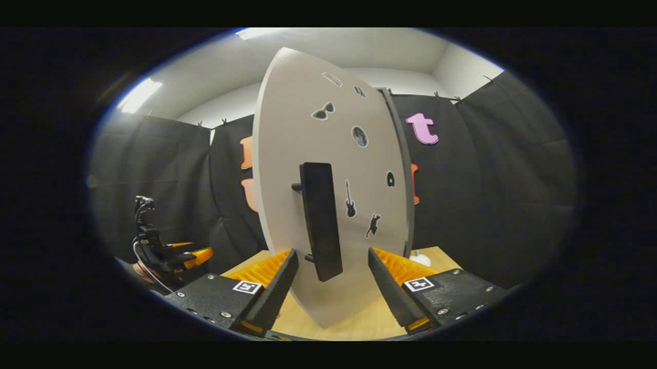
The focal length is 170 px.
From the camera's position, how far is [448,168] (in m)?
0.820

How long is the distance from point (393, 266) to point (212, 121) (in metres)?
2.527

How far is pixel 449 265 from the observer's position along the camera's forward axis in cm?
53.4

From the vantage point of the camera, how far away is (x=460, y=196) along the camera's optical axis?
0.796 metres

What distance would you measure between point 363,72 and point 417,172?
1.650m

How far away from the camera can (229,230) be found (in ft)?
2.712

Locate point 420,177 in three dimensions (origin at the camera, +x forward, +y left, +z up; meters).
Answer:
(0.857, -0.538, 0.074)

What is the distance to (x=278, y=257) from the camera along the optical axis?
12.1 centimetres

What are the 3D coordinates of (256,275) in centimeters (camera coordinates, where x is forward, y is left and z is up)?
(8.3, 4.7, -6.3)

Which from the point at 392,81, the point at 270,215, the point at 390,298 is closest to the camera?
the point at 390,298

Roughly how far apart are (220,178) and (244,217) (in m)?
0.310

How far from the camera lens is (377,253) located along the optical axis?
0.428 ft

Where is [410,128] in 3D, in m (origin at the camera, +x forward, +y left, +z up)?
(0.875, -0.509, 0.431)

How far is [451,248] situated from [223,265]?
1543mm

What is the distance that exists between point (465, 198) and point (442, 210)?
8.01 inches

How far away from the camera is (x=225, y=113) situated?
161.6cm

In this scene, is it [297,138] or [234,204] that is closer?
[297,138]

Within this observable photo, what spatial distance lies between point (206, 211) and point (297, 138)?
1010 millimetres

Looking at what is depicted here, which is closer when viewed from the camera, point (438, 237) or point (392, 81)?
point (438, 237)

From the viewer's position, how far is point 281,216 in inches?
5.60

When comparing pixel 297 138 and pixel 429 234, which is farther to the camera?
pixel 429 234

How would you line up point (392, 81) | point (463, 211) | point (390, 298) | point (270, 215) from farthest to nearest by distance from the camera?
point (392, 81) → point (463, 211) → point (270, 215) → point (390, 298)

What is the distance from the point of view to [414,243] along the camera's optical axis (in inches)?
34.03
